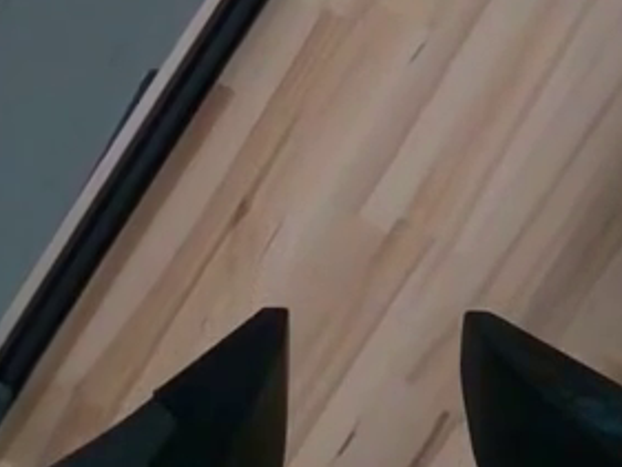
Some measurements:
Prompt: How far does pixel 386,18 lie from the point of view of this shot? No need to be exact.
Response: 46 cm.

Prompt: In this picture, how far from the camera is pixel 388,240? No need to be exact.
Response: 44 cm.

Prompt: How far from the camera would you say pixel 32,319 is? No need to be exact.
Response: 48 cm.

